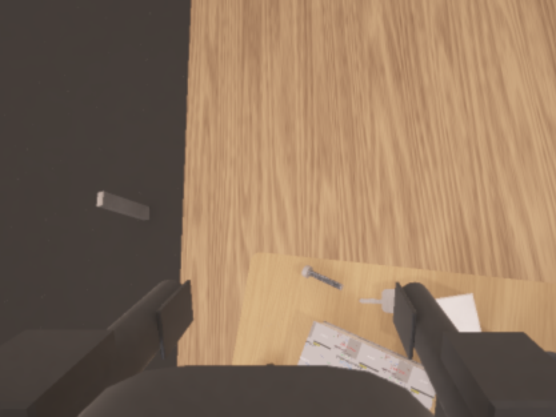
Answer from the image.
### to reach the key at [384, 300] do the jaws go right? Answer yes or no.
Yes

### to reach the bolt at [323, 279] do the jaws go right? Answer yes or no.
Yes

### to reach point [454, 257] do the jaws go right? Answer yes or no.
Yes

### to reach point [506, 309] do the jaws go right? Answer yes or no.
Yes

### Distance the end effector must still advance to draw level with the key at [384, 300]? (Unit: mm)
229 mm forward.

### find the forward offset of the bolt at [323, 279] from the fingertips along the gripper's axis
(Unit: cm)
Around 25.8 cm forward.

